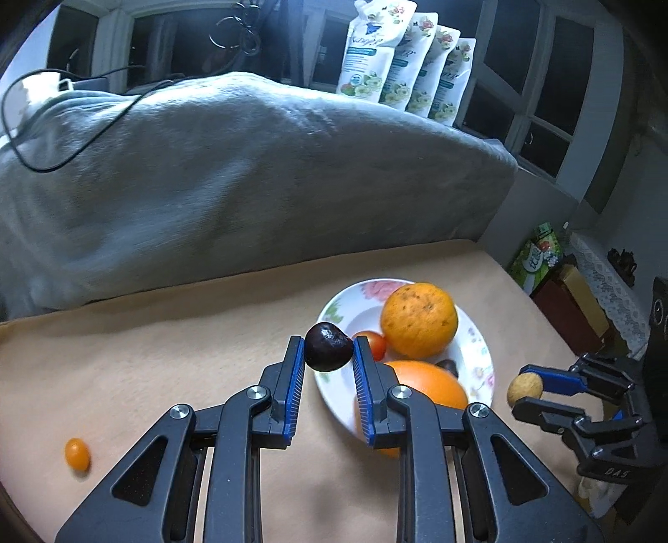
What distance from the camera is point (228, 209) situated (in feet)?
0.62

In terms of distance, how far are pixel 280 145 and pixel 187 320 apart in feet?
0.58

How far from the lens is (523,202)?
44.4cm

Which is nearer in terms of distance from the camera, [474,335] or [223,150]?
[223,150]

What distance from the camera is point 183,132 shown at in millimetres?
144

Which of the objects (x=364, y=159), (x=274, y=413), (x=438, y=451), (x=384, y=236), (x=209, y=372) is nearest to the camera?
(x=438, y=451)

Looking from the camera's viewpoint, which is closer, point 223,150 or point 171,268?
point 223,150

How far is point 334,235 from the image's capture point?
278mm

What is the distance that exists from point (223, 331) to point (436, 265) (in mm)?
291

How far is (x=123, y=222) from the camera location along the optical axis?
0.502 ft

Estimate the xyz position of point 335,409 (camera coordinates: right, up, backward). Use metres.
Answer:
(0.005, -0.092, -0.162)

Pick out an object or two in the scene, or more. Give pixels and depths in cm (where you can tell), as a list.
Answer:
- red tomato [373, 342]
- dark purple fruit [328, 347]: 11.4 cm
- small orange fruit [77, 454]
- flowered plate [334, 307]: 23.3 cm
- grey blanket [250, 166]: 17.8 cm

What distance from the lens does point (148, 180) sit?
149 millimetres

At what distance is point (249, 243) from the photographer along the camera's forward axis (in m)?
0.22

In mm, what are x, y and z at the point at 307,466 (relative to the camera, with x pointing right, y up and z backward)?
(-16, -140, -152)

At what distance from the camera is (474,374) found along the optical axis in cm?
21.1

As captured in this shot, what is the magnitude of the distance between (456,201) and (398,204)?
0.378 feet

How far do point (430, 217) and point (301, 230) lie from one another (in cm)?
19.7
